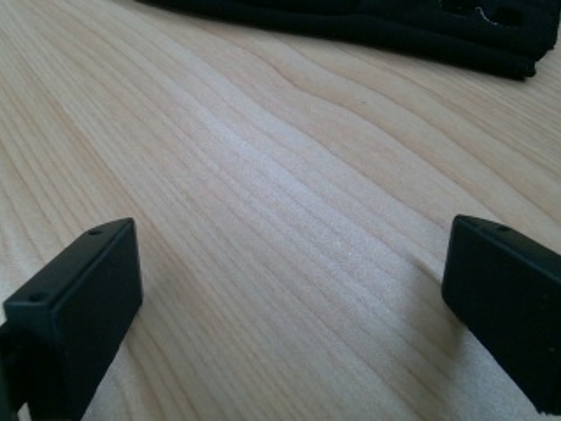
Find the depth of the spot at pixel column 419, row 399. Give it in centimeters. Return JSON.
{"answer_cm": 9.2}

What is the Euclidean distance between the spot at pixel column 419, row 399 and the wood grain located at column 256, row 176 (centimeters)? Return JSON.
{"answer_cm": 7.4}

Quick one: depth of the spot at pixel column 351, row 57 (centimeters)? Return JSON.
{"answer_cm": 14.9}

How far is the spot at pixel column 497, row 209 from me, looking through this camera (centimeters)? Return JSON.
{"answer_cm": 11.8}

